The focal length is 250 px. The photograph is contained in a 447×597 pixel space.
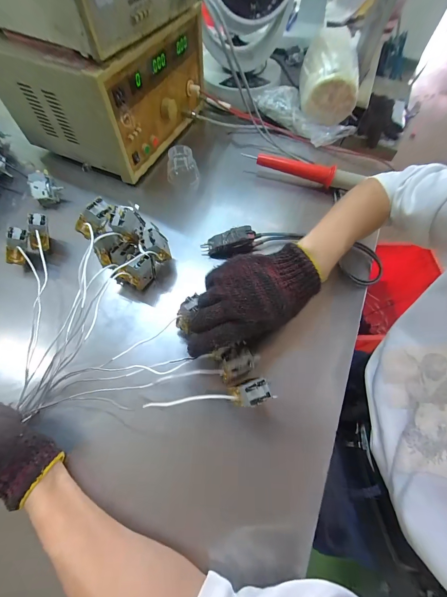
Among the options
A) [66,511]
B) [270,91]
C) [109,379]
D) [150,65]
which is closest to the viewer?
[66,511]

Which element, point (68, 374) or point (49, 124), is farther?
point (49, 124)

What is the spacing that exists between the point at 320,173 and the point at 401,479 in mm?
486

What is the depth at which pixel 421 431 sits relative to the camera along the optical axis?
27.0 centimetres

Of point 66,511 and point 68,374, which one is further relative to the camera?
point 68,374

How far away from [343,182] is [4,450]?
0.62 metres

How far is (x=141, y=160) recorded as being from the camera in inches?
18.87

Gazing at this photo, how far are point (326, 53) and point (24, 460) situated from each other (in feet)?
2.71

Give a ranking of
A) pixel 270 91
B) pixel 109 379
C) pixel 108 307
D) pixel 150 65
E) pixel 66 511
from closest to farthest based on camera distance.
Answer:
pixel 66 511 < pixel 109 379 < pixel 108 307 < pixel 150 65 < pixel 270 91

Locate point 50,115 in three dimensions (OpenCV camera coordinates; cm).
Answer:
(-29.3, -31.1, 43.4)

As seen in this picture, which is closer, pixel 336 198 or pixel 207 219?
pixel 336 198

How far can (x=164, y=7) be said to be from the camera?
384 millimetres

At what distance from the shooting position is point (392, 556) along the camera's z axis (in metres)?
0.34

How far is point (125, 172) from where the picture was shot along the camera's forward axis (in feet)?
1.56

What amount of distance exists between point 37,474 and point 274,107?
2.407 ft

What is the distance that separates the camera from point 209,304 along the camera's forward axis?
0.908ft

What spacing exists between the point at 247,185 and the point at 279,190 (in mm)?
65

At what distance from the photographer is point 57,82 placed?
1.230 feet

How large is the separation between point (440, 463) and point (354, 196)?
12.04 inches

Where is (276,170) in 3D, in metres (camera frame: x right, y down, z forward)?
(0.105, -0.254, 0.503)

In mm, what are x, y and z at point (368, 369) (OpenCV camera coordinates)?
(211, 103, 371)

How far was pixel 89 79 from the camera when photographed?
1.137 feet

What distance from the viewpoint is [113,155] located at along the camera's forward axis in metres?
0.45
